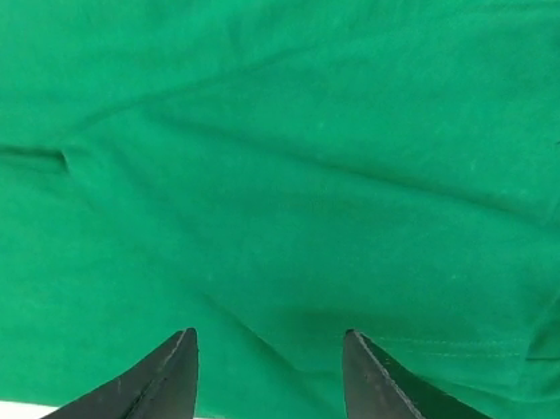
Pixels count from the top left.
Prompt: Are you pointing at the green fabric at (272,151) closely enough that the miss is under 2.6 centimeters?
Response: yep

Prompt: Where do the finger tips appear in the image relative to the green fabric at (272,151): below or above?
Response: below

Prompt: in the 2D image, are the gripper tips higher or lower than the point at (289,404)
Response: higher

